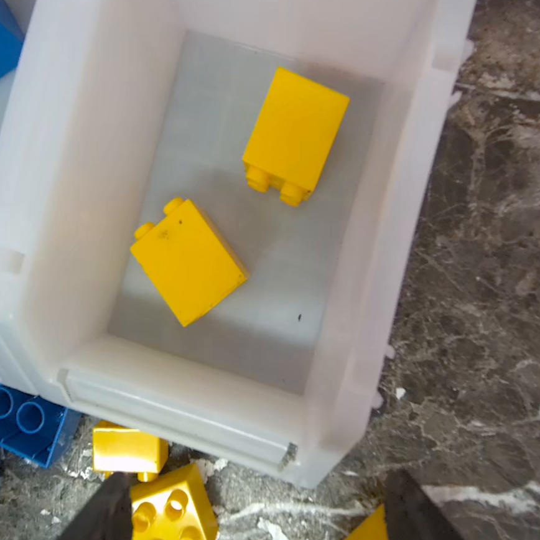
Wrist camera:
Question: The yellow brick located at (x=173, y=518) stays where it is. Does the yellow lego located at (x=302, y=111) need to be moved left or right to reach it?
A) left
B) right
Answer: A

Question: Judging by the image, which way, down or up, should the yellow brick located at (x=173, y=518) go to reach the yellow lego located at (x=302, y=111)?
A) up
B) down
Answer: A

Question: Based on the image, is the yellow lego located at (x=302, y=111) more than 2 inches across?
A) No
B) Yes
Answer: A

